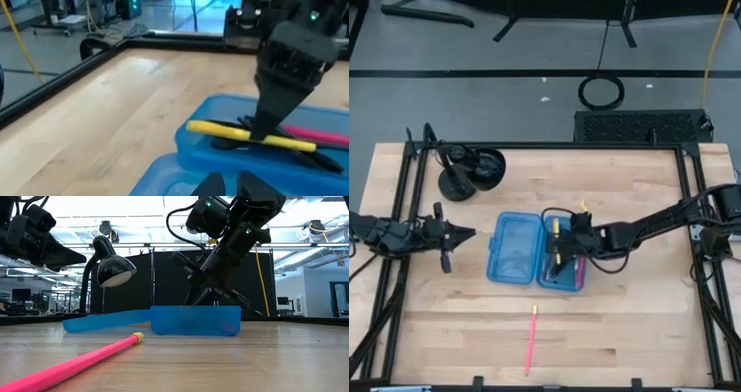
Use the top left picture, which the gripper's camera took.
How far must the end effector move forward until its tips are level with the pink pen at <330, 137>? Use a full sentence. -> In the pointing direction, the distance still to close between the jaws and the pink pen at <330, 137> is 26.3cm.
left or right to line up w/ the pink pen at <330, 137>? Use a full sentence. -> With the gripper as reference, the pink pen at <330, 137> sits to the right.
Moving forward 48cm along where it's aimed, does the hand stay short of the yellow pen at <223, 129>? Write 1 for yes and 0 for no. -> 0
